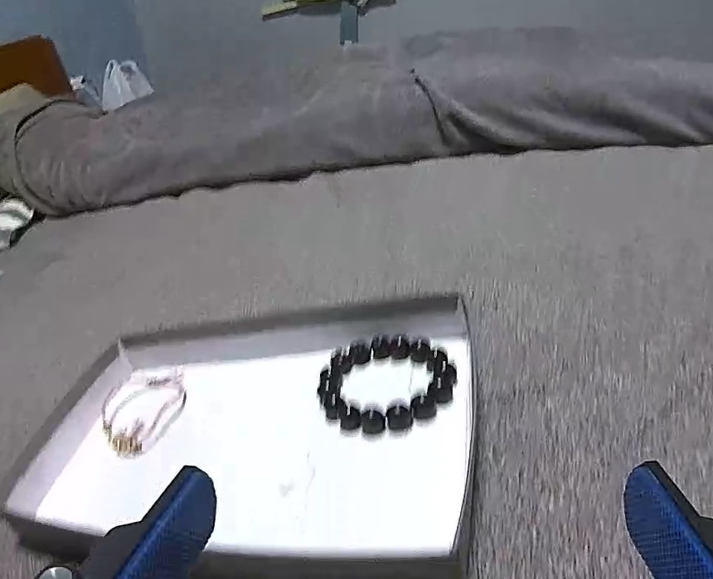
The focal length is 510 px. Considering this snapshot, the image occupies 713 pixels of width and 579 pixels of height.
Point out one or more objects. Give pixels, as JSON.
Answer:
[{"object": "tray", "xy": [463, 451]}]

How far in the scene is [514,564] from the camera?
7.29 inches

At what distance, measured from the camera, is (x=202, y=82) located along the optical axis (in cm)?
135.3

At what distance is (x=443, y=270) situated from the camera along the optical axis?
0.430 meters

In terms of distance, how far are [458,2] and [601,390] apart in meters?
2.162

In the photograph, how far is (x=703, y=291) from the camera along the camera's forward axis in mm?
314

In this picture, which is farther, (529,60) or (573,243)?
(529,60)

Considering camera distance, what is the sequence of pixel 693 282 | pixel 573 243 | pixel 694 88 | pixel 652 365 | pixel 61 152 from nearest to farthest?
pixel 652 365, pixel 693 282, pixel 573 243, pixel 694 88, pixel 61 152

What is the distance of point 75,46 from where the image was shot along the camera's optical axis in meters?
1.738

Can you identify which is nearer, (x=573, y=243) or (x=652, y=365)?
(x=652, y=365)

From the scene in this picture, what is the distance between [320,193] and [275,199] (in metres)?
0.070

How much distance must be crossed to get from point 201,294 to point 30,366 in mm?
215

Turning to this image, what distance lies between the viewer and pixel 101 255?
2.323 feet

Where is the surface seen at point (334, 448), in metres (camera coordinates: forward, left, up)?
(0.278, 0.013, -0.089)

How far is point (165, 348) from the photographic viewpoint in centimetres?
39.6

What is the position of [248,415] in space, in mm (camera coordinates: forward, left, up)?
(325, 73, -82)

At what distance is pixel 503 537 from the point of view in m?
0.199

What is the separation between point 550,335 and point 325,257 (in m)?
0.258
